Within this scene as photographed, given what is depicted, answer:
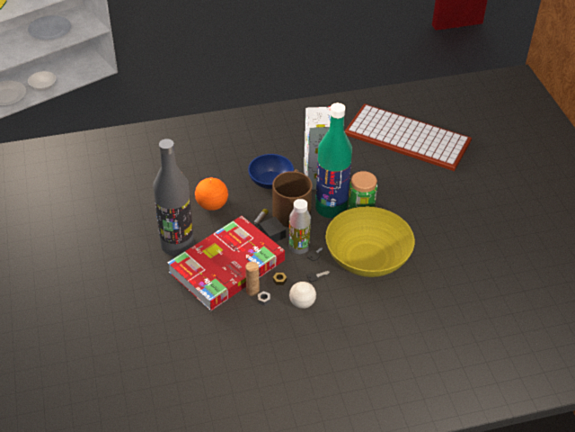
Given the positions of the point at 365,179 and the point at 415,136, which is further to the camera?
the point at 415,136

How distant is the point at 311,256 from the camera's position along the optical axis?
6.652ft

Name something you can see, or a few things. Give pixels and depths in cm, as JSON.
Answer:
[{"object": "bottle", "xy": [299, 228], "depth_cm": 197.5}, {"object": "ball", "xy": [302, 294], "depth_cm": 188.7}]

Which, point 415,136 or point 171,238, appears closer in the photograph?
point 171,238

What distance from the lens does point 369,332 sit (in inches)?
74.15

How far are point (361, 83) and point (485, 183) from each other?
5.326 feet

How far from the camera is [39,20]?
3.65 metres

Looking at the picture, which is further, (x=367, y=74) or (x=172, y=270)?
(x=367, y=74)

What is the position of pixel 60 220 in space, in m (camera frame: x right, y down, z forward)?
(-0.530, 0.009, 2.102)

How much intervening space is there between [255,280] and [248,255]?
92 mm

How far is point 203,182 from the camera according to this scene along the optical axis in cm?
209.9

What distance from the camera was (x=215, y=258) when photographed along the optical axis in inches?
77.92

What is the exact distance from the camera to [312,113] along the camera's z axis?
207.6 centimetres

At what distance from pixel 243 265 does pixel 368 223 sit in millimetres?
313

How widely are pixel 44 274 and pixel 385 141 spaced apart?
2.959 feet

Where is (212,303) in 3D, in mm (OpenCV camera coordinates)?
(-159, 186, 1907)

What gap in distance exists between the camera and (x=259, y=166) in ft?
7.27

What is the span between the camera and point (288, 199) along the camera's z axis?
2029 mm
